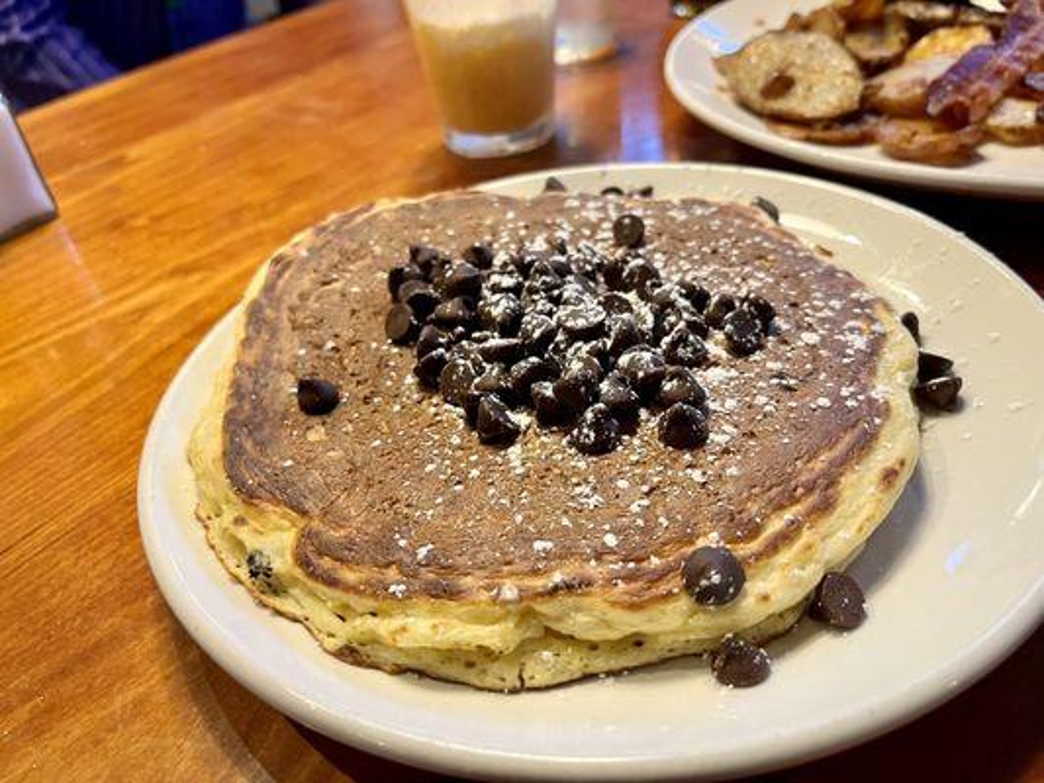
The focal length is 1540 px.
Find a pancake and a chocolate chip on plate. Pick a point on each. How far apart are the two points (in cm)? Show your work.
Pancake: pixel (543, 504), depth ≈ 36.2 cm
Chocolate chip on plate: pixel (839, 601), depth ≈ 33.7 cm
Gap in the image plane ≈ 6.7 cm
Depth gap = 36.2 - 33.7 = 2.5 cm
Total distance = √(gap in the image plane² + depth gap²) = √(6.7² + 2.5²) = 7.2 cm
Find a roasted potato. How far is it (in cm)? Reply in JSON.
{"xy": [794, 77], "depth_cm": 56.7}
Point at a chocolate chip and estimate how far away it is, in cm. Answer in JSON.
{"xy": [713, 576], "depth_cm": 33.1}
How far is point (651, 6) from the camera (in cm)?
78.5
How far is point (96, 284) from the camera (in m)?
0.578
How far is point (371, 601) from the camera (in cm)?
34.6
